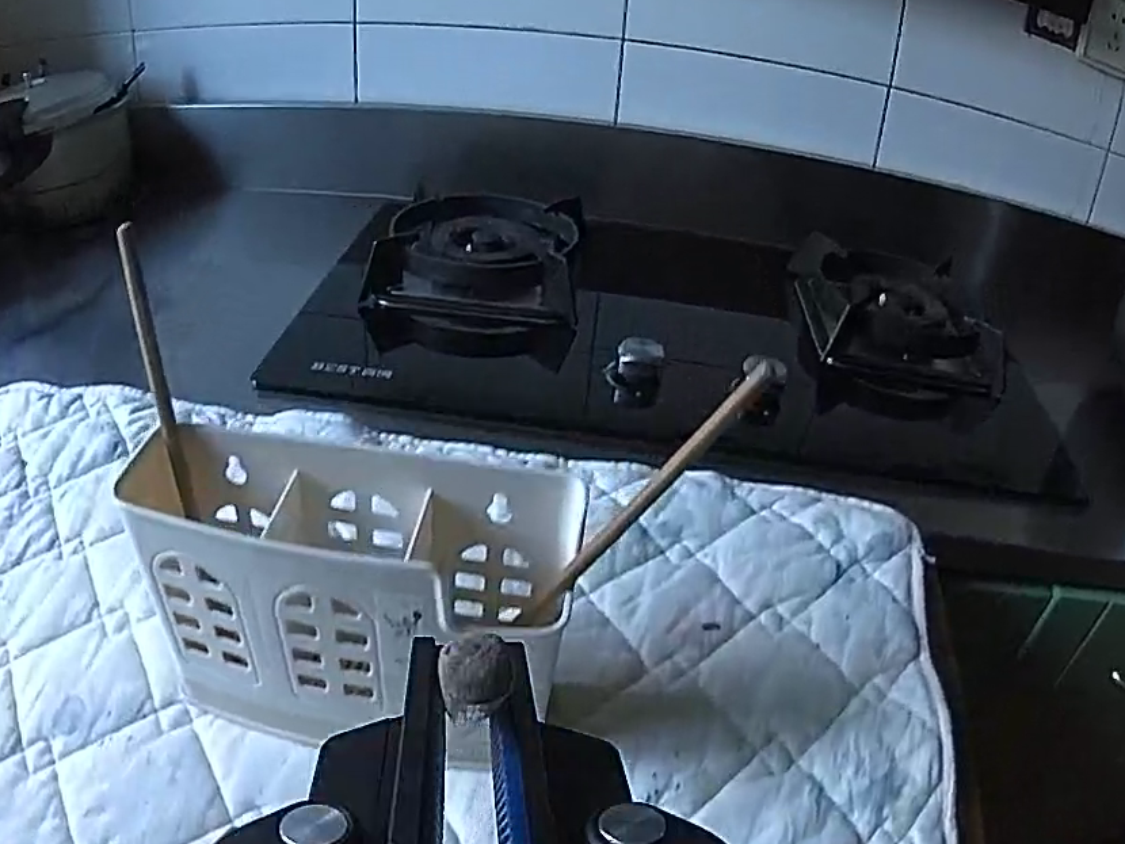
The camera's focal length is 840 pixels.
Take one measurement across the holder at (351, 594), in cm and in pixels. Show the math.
Real span ≈ 18.7 cm
Opposite edges: (134, 555), (560, 628)
Span in pixels = √((560 - 134)² + (628 - 555)²) = 432 px
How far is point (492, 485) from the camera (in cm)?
35.8
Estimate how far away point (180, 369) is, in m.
0.72
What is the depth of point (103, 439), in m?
0.59
